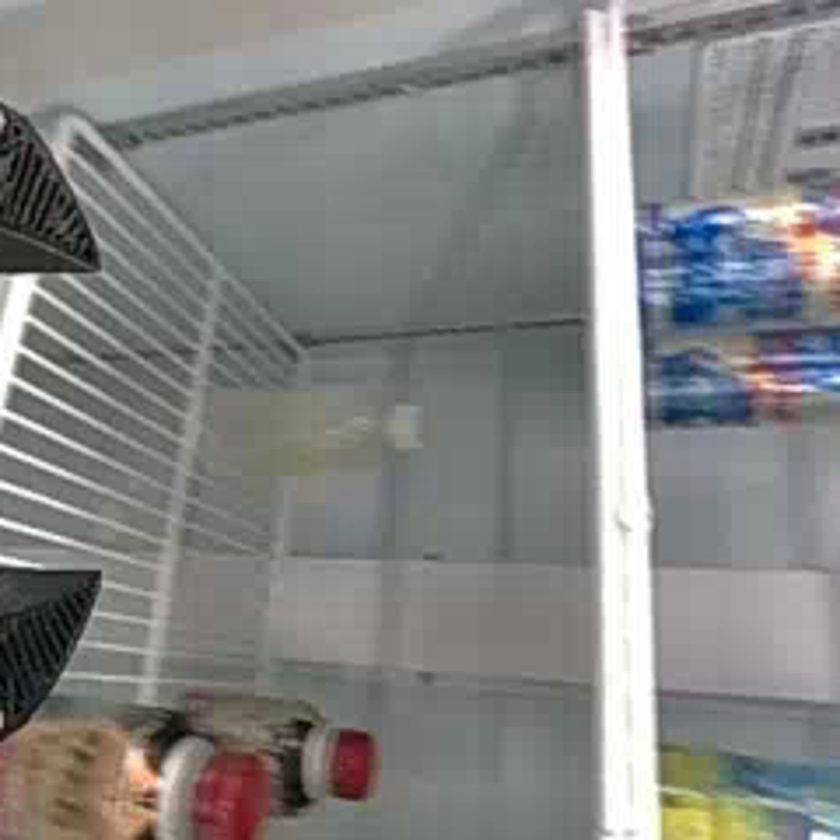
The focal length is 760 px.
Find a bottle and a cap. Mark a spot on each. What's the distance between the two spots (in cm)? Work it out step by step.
Bottle: pixel (320, 757), depth ≈ 43.4 cm
Cap: pixel (232, 785), depth ≈ 30.6 cm
Offset across the image ≈ 5.5 cm
Depth offset = 43.4 − 30.6 = 12.8 cm
Total distance = √(offset across the image² + depth offset²) = √(5.5² + 12.8²) = 13.9 cm
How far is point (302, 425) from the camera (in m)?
0.492
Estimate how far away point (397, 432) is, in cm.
48.5
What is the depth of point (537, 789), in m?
0.538
